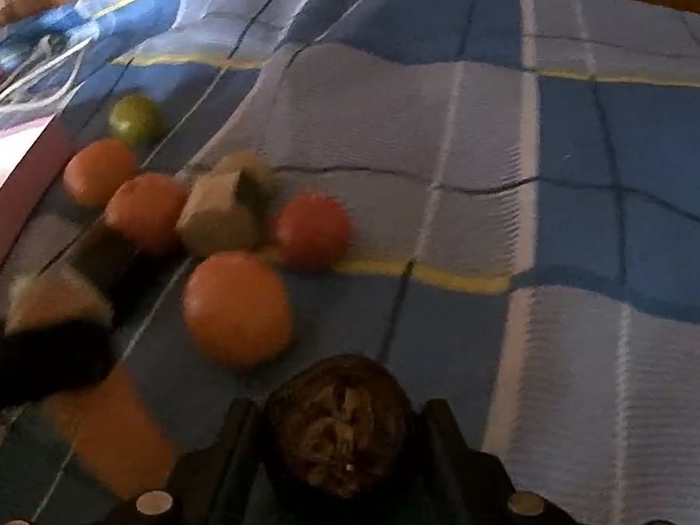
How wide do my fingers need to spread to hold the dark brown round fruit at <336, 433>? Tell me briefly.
Width-wise, the dark brown round fruit at <336, 433> comes in at 33 mm.
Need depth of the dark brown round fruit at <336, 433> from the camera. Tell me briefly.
In camera coordinates, the dark brown round fruit at <336, 433> has a depth of 103 mm.
